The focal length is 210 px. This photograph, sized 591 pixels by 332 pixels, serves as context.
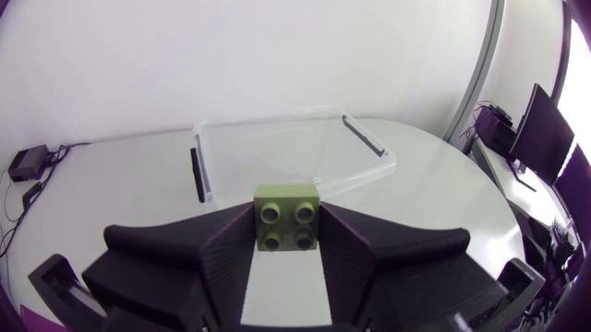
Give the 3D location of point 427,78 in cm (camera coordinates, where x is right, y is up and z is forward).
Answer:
(68.0, 34.8, 80.8)

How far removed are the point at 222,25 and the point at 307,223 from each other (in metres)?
0.52

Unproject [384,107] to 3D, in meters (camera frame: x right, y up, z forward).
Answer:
(0.425, 0.187, 0.828)

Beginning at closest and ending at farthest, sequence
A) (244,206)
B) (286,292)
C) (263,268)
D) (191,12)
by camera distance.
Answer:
(244,206), (286,292), (263,268), (191,12)

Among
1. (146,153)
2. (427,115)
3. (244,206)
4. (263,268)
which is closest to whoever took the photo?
(244,206)

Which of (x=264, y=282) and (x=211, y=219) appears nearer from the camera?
(x=211, y=219)

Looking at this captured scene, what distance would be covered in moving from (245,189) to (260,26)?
0.41 metres

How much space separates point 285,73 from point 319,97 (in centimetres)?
15.8

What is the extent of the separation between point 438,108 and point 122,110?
1.49 meters

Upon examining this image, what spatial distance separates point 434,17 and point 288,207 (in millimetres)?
1004

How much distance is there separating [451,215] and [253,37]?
2.409 feet

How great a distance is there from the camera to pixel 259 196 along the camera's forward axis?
93mm

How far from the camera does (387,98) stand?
799 mm

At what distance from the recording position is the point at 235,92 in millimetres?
577

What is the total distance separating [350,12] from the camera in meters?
0.52

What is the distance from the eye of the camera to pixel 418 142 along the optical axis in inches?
28.44

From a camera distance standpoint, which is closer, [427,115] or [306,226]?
[306,226]

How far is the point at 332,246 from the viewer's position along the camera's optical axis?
0.241 ft

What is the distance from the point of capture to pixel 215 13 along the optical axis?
415mm

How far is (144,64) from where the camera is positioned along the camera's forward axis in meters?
0.42

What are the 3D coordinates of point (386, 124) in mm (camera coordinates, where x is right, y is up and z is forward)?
(409, 105, 788)

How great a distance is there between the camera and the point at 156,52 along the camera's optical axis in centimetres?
41.7

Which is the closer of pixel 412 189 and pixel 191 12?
pixel 191 12
